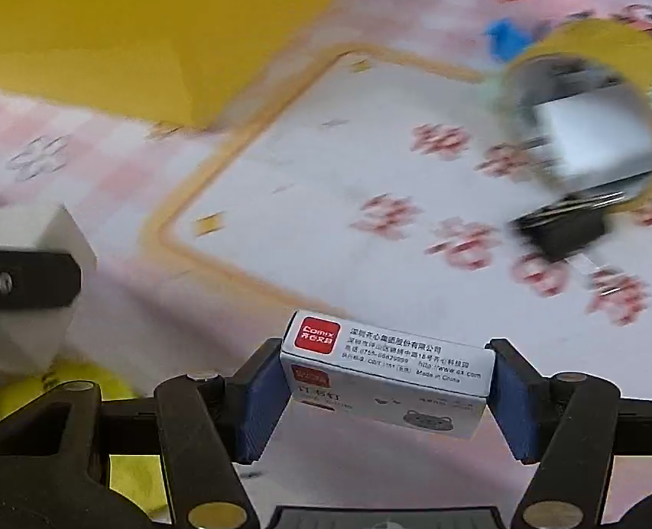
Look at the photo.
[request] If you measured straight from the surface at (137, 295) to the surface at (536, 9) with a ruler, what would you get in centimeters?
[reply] approximately 30.6cm
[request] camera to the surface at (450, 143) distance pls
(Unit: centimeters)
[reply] approximately 28.9cm
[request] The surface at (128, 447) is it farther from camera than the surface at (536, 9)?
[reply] no
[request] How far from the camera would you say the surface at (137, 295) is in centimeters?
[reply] approximately 24.1cm
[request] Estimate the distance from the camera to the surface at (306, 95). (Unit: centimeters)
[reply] approximately 32.2cm
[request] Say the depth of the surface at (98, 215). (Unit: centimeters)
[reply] approximately 26.7cm
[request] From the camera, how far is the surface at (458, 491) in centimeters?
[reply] approximately 19.5cm
